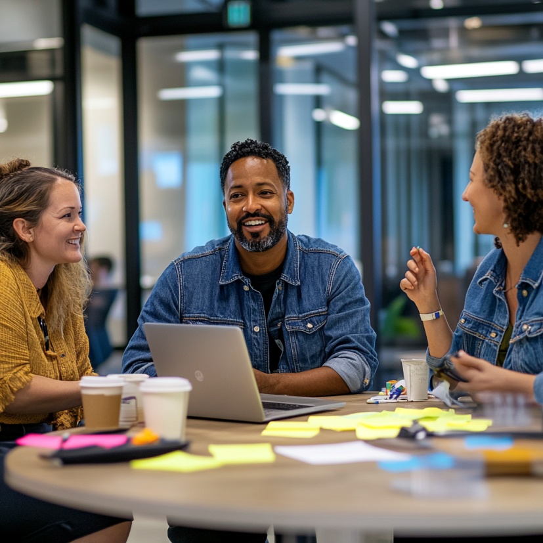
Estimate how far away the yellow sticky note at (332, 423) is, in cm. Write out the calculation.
Edge pixels: (308, 421), (357, 421)
Actual span ≈ 10.6 cm
Apparent span = 357 - 308 = 49 px
Focal length ≈ 770 px
Distance from the camera = focal length · actual span / apparent span = 770 · 10.6 / 49 = 166.6 cm
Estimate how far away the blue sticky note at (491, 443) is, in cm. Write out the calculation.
Edge pixels: (463, 442), (513, 442)
Actual span ≈ 8.4 cm
Apparent span = 513 - 463 = 50 px
Distance from the camera = focal length · actual span / apparent span = 770 · 8.4 / 50 = 129.4 cm
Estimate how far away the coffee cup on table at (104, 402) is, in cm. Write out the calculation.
Edge pixels: (101, 376), (101, 428)
Actual span ≈ 10.5 cm
Apparent span = 428 - 376 = 52 px
Distance from the camera = focal length · actual span / apparent span = 770 · 10.5 / 52 = 155.5 cm
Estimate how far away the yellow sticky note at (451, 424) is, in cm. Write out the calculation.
Edge pixels: (419, 423), (492, 423)
Actual span ≈ 14.8 cm
Apparent span = 492 - 419 = 73 px
Distance from the camera = focal length · actual span / apparent span = 770 · 14.8 / 73 = 156.1 cm
